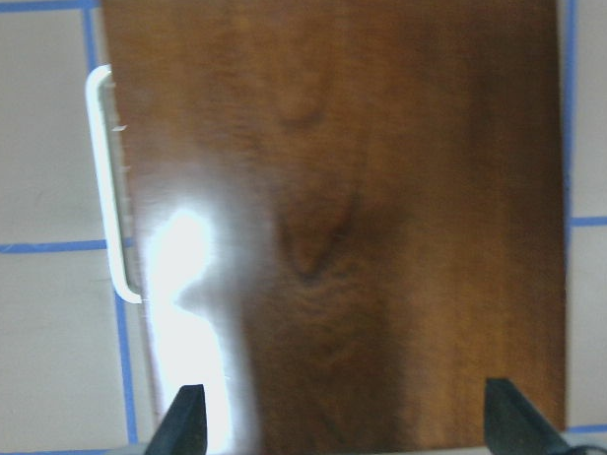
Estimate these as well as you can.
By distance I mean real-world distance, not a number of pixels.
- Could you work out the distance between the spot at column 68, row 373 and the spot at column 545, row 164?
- Approximately 49.1 cm.
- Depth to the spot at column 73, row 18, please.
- Approximately 43.6 cm.
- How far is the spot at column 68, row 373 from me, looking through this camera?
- Approximately 48.9 cm.
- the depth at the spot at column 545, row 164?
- Approximately 26.2 cm.
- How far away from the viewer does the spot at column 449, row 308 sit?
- Approximately 27.2 cm.
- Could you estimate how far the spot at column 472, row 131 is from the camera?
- Approximately 25.7 cm.
